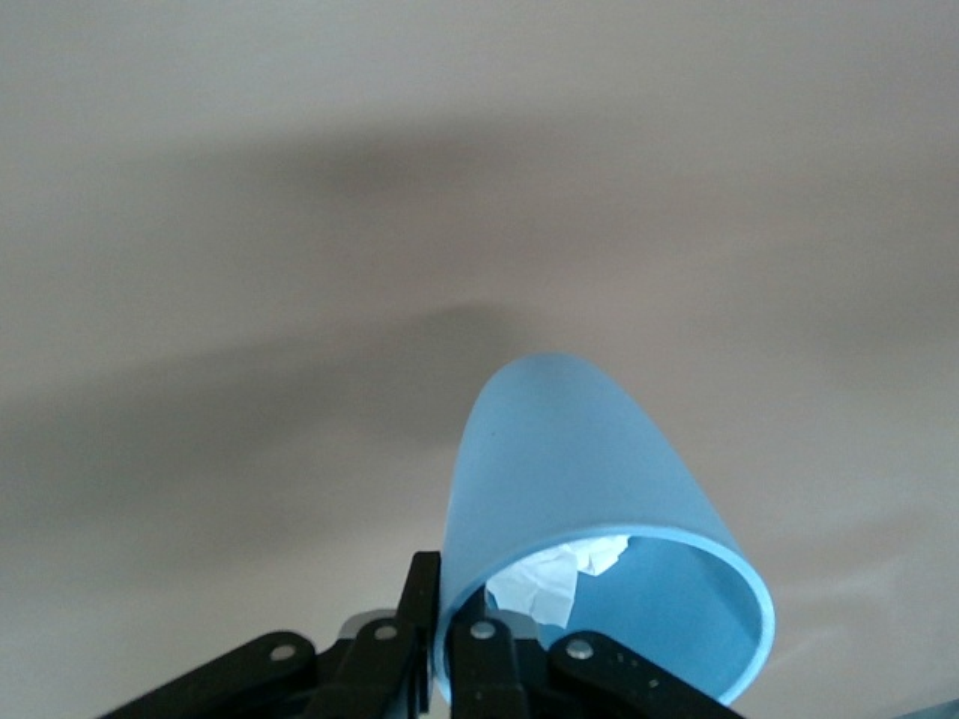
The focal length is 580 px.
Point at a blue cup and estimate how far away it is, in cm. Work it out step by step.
Location: (564, 463)
Edges: (447, 524), (727, 530)
Apparent size = sqrt((727 - 447)^2 + (530 - 524)^2) = 280 px
Real size: about 6.9 cm
Depth = focal length * real size / apparent size = 580 * 6.9 / 280 = 14.3 cm
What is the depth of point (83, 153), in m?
0.246
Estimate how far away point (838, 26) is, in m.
0.287
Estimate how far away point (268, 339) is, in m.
0.305
